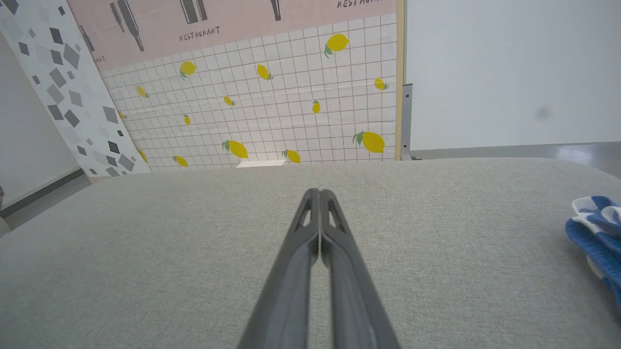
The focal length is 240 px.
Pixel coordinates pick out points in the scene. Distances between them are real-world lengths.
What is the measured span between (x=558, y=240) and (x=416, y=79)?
83.4 centimetres

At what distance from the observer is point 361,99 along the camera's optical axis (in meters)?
0.84

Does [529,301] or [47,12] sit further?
[47,12]

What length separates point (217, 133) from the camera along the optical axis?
1043 mm

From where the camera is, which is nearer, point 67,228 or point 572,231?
point 572,231

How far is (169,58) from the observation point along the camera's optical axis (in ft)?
3.03

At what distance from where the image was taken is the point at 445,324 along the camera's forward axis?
0.18 metres

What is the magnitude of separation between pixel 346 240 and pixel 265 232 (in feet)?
0.75

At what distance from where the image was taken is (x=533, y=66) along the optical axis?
32.03 inches

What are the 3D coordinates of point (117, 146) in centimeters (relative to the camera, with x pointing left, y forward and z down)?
(100.1, 122.4, -14.0)

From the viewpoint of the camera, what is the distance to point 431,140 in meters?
1.02

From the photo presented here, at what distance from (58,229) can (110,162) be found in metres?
1.16

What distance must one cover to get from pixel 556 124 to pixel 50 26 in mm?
2119

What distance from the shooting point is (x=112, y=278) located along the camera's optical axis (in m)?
0.27

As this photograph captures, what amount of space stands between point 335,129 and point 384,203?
639mm

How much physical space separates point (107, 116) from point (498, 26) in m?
1.67

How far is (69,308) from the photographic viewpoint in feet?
0.79

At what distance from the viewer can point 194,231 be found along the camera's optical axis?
314mm

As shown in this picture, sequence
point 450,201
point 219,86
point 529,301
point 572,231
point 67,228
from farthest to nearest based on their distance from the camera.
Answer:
point 219,86, point 67,228, point 450,201, point 572,231, point 529,301

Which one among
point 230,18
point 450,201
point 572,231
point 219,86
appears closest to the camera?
point 572,231

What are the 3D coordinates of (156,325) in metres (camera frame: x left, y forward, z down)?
(0.139, 0.211, 0.137)

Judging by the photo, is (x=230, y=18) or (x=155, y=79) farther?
(x=155, y=79)

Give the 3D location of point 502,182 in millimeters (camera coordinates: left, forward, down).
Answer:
(-264, 323, 12)
